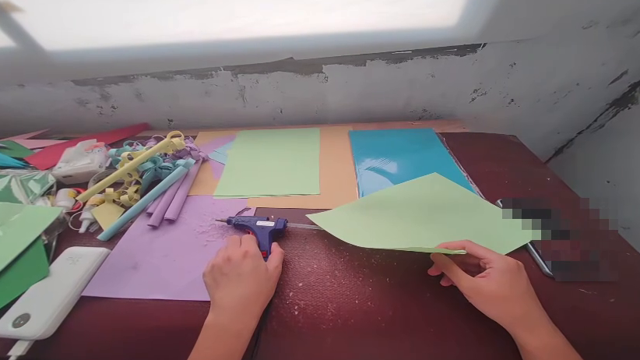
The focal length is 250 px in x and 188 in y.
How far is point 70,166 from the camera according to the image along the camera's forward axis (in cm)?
50.5

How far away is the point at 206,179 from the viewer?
0.520m

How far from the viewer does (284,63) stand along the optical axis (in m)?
0.587

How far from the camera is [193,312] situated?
323 mm

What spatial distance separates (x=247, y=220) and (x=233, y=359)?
0.225 meters

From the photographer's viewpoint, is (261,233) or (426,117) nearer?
(261,233)

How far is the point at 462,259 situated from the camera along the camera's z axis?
0.329 metres

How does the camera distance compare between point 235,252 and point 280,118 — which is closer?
point 235,252

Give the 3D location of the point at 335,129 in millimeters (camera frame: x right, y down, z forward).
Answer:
(39, -173, 654)

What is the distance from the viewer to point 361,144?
1.922 ft

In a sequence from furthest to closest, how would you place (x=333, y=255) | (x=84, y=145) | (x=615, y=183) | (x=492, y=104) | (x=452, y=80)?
1. (x=615, y=183)
2. (x=492, y=104)
3. (x=452, y=80)
4. (x=84, y=145)
5. (x=333, y=255)

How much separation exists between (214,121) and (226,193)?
0.400 meters

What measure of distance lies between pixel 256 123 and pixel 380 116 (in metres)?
0.367

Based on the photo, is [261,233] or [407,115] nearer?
[261,233]

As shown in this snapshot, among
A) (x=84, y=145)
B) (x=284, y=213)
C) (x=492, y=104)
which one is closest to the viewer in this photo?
(x=284, y=213)

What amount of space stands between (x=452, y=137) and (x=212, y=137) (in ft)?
1.986

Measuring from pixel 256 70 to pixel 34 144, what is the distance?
2.197 ft

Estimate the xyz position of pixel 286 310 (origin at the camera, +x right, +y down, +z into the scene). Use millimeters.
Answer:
(-44, 225, 311)

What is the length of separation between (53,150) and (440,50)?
1.004 meters

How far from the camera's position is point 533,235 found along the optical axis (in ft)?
1.255

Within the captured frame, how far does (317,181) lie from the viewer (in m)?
0.495

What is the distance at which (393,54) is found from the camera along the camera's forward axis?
583 mm

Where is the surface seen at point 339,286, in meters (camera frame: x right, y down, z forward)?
(0.025, 0.193, 0.333)
